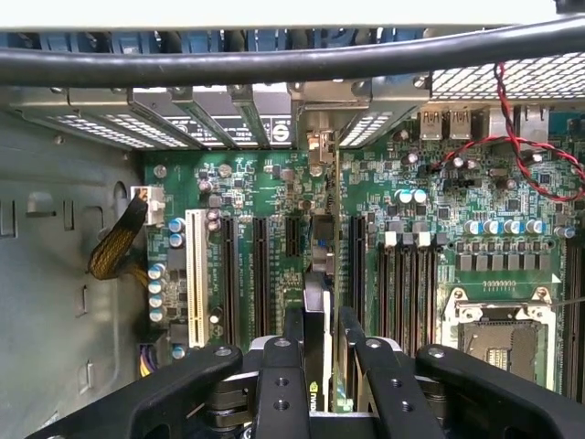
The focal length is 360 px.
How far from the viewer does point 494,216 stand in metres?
0.233

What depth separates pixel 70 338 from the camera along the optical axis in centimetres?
16.7

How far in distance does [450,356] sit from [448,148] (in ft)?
0.529

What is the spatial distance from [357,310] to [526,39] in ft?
0.601

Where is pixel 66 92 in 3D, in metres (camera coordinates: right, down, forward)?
(-0.075, -0.044, 0.119)

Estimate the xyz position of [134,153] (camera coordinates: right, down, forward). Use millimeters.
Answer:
(-101, -45, 229)

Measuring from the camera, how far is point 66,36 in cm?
10.2

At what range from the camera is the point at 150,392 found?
8.3 cm

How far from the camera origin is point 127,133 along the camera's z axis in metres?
0.168

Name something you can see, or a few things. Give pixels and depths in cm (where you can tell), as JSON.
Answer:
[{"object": "gpu", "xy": [317, 303]}, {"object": "square metal-framed processor socket", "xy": [498, 334], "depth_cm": 23.5}, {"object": "twisted red-and-black wire", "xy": [530, 155]}, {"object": "green circuit-studded motherboard", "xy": [275, 196], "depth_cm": 23.3}]

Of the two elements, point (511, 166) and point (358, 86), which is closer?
point (358, 86)

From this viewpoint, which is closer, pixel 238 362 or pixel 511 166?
pixel 238 362

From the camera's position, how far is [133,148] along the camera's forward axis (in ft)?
0.705

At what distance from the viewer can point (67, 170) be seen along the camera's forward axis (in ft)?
0.539

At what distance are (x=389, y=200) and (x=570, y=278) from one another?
0.131m

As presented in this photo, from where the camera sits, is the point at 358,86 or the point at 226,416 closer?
the point at 226,416

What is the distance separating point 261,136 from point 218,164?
0.050 m

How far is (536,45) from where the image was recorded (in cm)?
7.6
